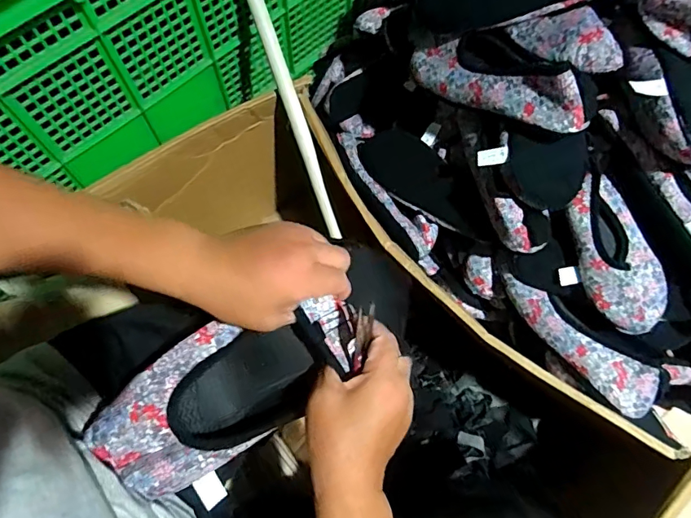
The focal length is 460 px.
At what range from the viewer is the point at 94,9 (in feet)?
1.755

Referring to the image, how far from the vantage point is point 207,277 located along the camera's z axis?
319 millimetres

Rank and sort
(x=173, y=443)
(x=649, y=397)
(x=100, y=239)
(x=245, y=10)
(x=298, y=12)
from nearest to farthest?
1. (x=100, y=239)
2. (x=173, y=443)
3. (x=649, y=397)
4. (x=245, y=10)
5. (x=298, y=12)

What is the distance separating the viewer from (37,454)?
10.51 inches

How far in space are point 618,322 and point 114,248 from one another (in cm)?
56.7

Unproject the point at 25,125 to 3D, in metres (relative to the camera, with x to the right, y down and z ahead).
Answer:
(-0.414, -0.173, 0.571)

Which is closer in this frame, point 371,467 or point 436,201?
point 371,467

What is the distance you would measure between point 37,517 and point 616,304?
1.964ft

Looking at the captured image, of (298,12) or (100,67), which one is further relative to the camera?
(298,12)

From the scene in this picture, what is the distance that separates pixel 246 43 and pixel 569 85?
511mm

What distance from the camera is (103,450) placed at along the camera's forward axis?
0.351 meters

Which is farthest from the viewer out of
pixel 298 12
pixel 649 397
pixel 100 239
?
pixel 298 12

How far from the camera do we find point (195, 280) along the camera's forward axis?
31.8 centimetres

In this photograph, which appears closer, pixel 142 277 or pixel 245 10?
pixel 142 277

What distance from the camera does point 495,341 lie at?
590mm

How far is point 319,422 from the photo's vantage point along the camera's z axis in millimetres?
322

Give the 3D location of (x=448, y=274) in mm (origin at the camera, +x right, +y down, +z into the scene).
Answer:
(158, 25, 718)

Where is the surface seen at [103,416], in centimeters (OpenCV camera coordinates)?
(-19.2, 12.5, 35.3)

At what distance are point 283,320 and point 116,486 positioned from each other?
171 millimetres

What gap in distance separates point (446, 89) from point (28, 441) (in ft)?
1.900

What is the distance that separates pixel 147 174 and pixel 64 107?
0.135 meters

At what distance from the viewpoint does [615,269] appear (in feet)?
1.860

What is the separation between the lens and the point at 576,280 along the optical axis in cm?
60.0
